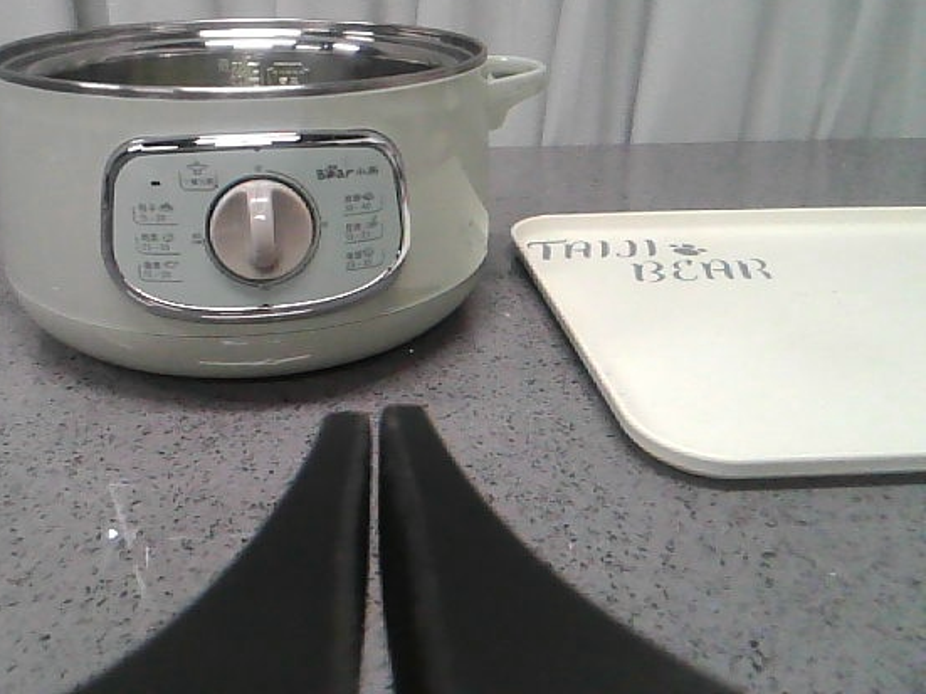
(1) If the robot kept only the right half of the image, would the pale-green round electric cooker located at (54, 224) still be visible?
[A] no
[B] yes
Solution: A
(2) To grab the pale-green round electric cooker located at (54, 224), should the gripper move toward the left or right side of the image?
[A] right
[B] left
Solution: B
